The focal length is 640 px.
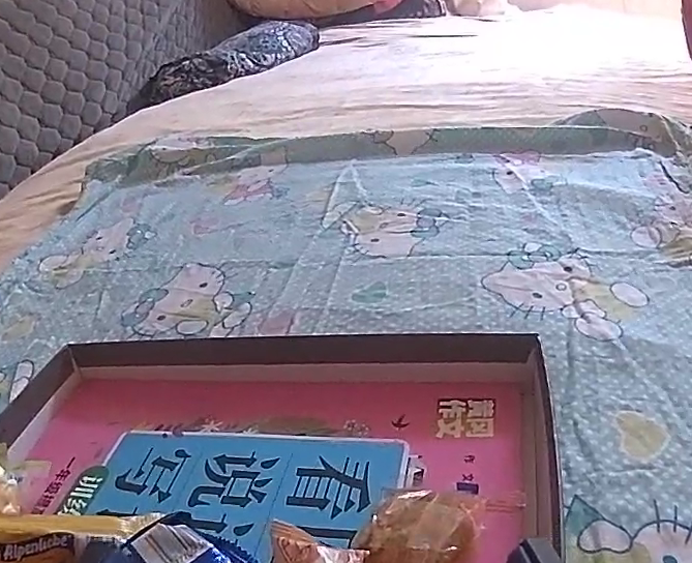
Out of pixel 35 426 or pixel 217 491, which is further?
pixel 35 426

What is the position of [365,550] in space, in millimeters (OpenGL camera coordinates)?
(8, -103, -230)

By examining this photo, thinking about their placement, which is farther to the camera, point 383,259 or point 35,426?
point 383,259

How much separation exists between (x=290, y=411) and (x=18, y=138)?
2.767 ft

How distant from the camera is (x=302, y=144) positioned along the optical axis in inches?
28.67

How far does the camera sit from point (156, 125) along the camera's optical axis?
981 mm

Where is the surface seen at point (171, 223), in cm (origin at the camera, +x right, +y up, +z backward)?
(-17.6, 6.2, -63.0)

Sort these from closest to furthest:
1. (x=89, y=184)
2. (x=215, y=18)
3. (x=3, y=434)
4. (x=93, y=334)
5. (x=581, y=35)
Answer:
(x=3, y=434) < (x=93, y=334) < (x=89, y=184) < (x=581, y=35) < (x=215, y=18)

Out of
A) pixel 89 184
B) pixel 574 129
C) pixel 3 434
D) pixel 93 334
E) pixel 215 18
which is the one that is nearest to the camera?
pixel 3 434

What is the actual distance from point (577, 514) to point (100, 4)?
1.313 meters

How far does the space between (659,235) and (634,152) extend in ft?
0.628

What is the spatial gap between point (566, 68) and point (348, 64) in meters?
0.438

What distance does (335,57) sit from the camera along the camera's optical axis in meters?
1.324

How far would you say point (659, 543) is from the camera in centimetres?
23.8

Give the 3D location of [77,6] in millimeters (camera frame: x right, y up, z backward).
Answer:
(-527, 574, -1119)

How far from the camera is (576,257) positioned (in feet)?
1.528

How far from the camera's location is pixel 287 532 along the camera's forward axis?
0.212 m

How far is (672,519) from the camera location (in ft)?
0.813

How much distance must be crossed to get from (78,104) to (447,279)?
92.8cm

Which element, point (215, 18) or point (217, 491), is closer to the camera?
point (217, 491)

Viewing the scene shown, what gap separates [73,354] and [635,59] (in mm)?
1072

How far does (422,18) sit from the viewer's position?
1.843 metres

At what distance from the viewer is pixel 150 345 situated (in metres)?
0.389
